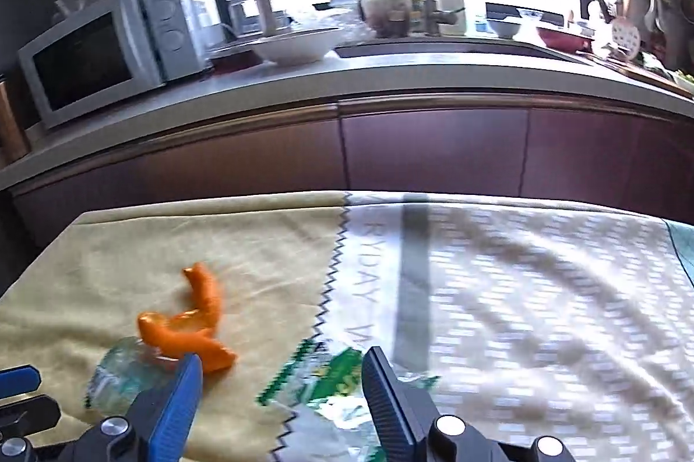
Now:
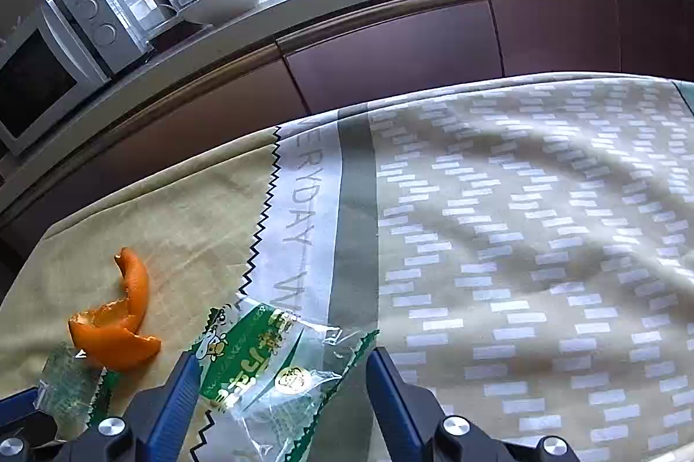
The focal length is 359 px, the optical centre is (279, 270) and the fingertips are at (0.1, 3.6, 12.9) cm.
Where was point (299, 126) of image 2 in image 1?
[367, 198]
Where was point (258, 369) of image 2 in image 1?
[350, 392]
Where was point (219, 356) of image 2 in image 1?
[323, 378]
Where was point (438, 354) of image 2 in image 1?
[471, 398]
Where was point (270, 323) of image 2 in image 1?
[360, 359]
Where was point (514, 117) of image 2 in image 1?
[538, 235]
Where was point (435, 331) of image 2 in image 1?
[469, 383]
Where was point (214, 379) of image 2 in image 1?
[316, 395]
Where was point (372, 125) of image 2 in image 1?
[430, 216]
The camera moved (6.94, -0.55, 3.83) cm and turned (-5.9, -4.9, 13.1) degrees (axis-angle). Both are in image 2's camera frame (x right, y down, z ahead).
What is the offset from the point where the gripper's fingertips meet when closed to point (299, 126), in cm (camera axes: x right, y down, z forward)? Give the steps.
In image 1: (367, 198)
Lens distortion: small
Without the rotation = (367, 198) rotated by (5.9, 4.9, -13.1) degrees = (379, 134)
Parallax in x = 379 − 299 = 80 px
Pixels from centre = 379 − 279 = 100 px
Depth = (focal length × move right − pixels from centre × move ahead) / parallax = (359 × 6.94 − 100 × 3.83) / 80 = (2491.46 − 383) / 80 = 2108.46 / 80 = 26.4 cm
Right of the camera ≈ 1.5 cm
Down from the camera ≈ -11.3 cm
Offset = (right, down, depth) − fingertips = (1.5, -11.3, 26.4) − (0.1, 3.6, 12.9) = (1.4, -14.9, 13.5) cm
Is that point where the fingertips would close? no
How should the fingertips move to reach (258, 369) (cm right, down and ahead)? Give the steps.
In image 1: (350, 392)
Lens distortion: small
Without the rotation = (350, 392) rotated by (5.9, 4.9, -13.1) degrees = (402, 332)
Parallax in x = 402 − 258 = 144 px
Pixels from centre = 402 − 279 = 123 px
Depth = (focal length × move right − pixels from centre × move ahead) / parallax = (359 × 6.94 − 123 × 3.83) / 144 = (2491.46 − 471.09) / 144 = 2020.37 / 144 = 14.0 cm
Right of the camera = (x − centre x) × depth / focal length = (258 − 279) × 14.0 / 359 = -0.8 cm
Down from the camera = (y − centre y) × depth / focal length = (369 − 270) × 14.0 / 359 = 3.9 cm
Offset = (right, down, depth) − fingertips = (-0.8, 3.9, 14.0) − (0.1, 3.6, 12.9) = (-0.9, 0.3, 1.1) cm
Is that point where the fingertips would close? maybe
